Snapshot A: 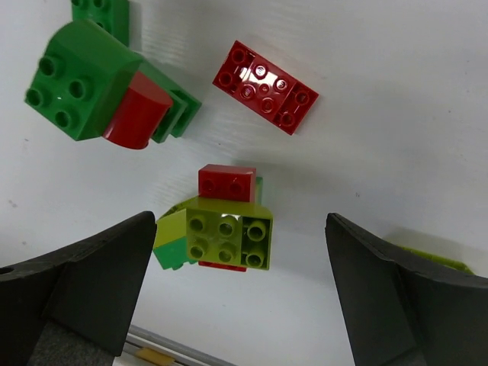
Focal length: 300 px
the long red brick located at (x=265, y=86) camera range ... 193 millimeters
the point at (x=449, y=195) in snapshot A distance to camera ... 208 millimeters
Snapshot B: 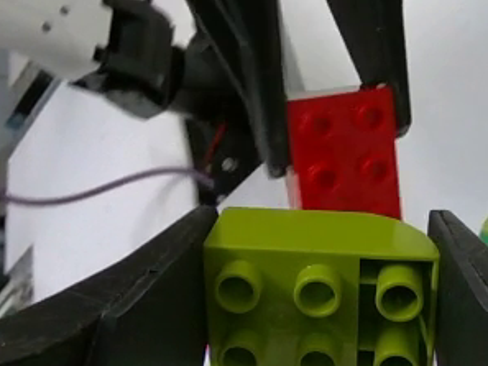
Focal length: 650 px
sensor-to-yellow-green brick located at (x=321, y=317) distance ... 130 millimeters
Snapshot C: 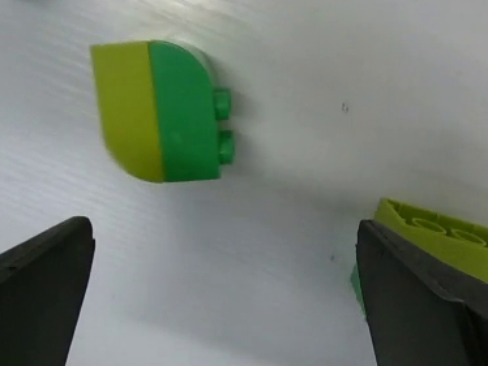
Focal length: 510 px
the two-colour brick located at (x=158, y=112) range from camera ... 166 millimeters
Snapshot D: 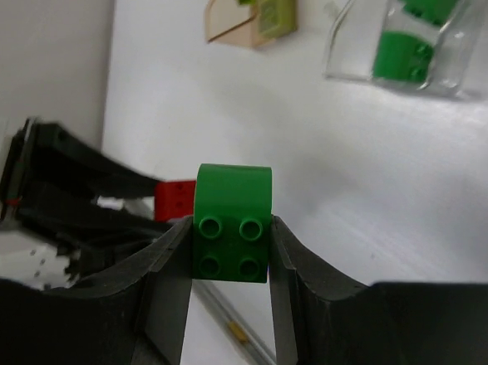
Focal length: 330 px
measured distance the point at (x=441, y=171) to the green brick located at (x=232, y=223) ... 198 millimeters
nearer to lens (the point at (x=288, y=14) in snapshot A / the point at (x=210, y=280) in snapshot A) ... the point at (x=288, y=14) in snapshot A
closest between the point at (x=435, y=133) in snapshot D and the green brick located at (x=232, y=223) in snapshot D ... the green brick located at (x=232, y=223) in snapshot D
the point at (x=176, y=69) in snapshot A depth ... 218 millimeters
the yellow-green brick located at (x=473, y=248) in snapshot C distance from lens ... 177 millimeters
